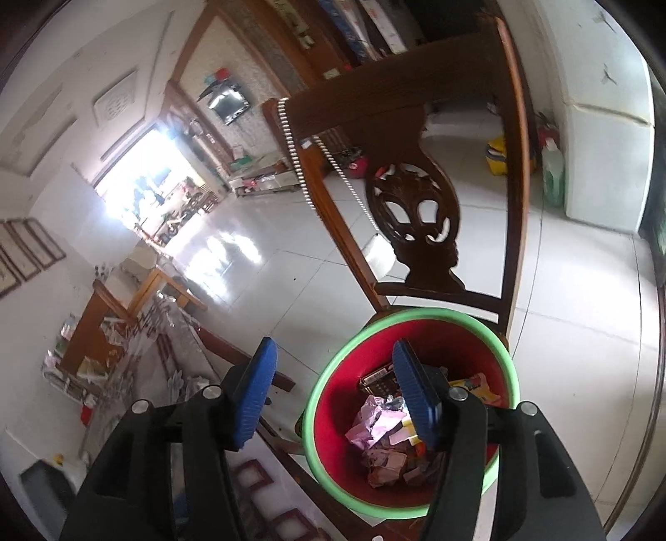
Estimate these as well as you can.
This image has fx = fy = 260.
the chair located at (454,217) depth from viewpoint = 372 mm.
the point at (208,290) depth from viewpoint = 2303 mm.
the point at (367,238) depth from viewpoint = 1563 mm.
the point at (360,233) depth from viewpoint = 1630 mm.
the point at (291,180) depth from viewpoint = 2560 mm.
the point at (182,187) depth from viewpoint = 4256 mm.
